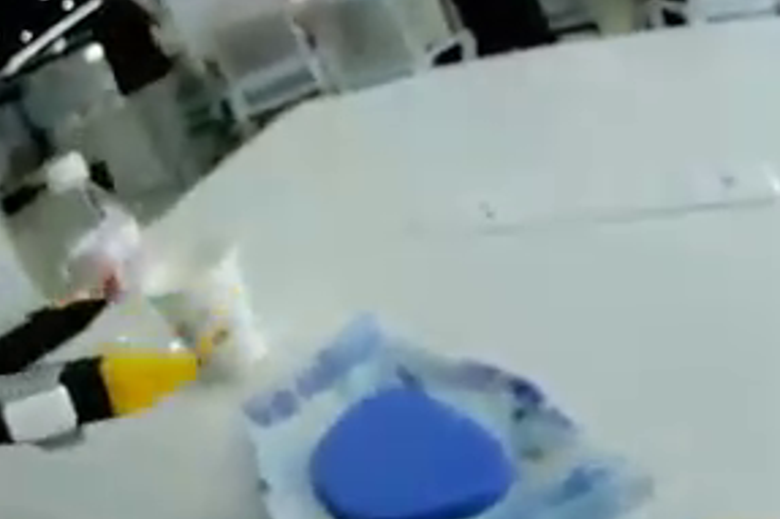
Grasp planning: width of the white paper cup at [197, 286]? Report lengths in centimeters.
5.6 centimeters
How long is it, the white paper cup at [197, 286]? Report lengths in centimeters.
9.1 centimeters
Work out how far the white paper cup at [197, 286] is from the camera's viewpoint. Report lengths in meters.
0.356 meters
